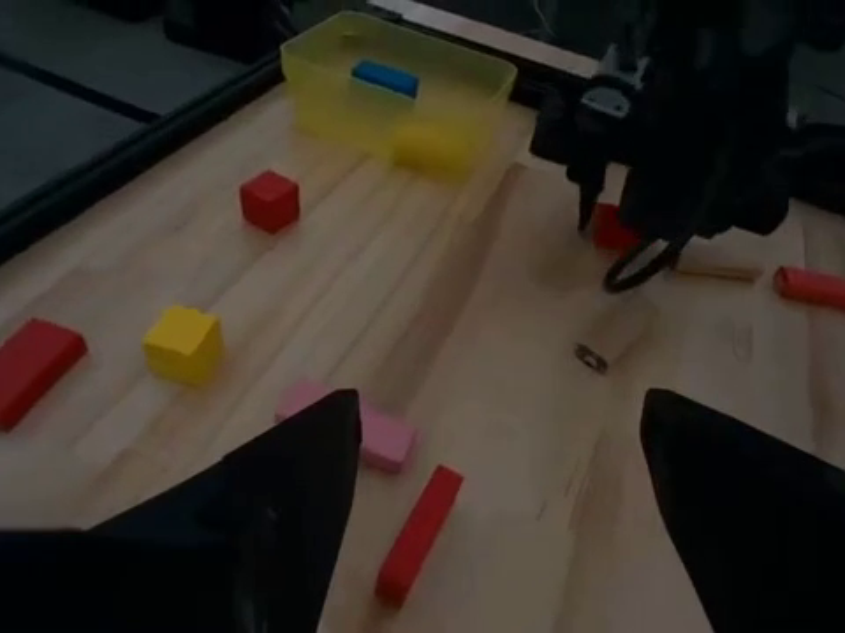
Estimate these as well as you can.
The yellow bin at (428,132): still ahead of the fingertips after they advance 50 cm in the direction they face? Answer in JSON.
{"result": false}
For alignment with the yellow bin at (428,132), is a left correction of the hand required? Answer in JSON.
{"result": true}
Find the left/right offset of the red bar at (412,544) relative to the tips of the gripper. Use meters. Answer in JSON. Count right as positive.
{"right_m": -0.029}
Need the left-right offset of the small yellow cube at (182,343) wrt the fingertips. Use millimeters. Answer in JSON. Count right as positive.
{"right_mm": -158}
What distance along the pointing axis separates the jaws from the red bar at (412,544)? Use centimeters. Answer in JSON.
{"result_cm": 11.0}
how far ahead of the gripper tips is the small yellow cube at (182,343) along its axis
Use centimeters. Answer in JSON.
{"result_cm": 18.7}
